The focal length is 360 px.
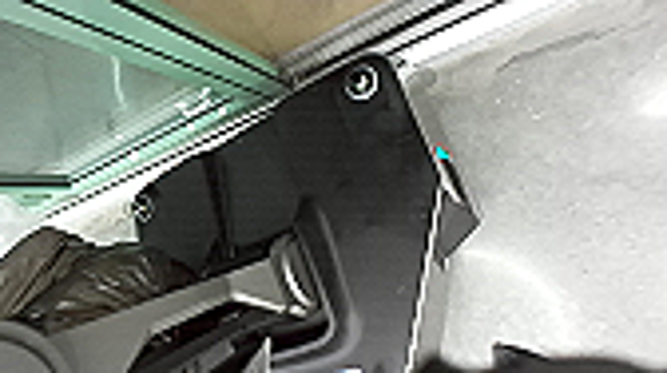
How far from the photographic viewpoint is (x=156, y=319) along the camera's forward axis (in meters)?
0.31

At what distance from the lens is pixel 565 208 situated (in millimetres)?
700

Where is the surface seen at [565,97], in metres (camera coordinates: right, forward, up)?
(0.457, 0.700, 0.176)

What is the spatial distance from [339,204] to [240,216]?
0.697 feet

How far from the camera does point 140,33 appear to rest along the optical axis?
1.812 ft

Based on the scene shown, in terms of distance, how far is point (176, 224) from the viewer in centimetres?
72.2

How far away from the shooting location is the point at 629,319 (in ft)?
2.17

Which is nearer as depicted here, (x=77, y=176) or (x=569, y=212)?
(x=569, y=212)

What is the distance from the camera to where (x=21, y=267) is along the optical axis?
490mm

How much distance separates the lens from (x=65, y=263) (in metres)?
0.51

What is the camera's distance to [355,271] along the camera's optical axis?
511 mm

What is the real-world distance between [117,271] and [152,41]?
366 millimetres

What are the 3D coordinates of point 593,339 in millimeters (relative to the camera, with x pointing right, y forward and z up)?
(497, 681, -292)

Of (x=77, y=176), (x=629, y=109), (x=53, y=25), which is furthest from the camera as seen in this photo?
(x=77, y=176)

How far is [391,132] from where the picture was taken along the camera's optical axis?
1.696ft

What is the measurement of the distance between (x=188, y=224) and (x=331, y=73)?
15.91 inches

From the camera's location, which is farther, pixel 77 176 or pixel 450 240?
pixel 77 176

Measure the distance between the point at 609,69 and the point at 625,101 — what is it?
6.7 cm

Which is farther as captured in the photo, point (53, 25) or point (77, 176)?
point (77, 176)

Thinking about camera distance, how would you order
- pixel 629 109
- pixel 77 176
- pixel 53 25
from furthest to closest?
1. pixel 77 176
2. pixel 629 109
3. pixel 53 25

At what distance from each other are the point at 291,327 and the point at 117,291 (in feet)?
0.76

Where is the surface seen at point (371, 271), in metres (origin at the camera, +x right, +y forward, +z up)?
(0.054, 0.502, -0.120)

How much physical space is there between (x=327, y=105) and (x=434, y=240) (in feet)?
0.87
